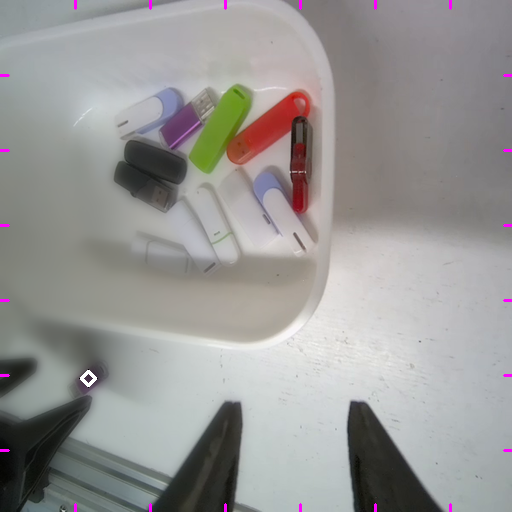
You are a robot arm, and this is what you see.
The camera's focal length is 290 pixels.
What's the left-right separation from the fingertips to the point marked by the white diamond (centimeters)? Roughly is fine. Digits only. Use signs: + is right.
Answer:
-19
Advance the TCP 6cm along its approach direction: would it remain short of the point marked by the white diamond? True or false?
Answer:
true
